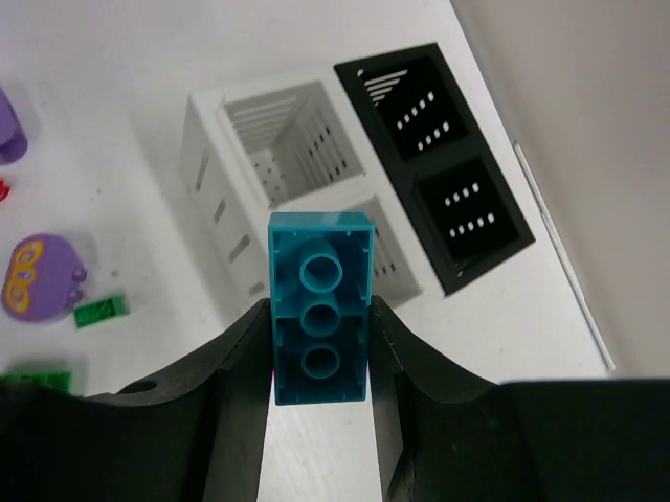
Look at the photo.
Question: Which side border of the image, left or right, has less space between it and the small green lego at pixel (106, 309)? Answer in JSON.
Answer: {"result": "left"}

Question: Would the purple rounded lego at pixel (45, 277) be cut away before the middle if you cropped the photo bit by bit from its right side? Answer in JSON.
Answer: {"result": "no"}

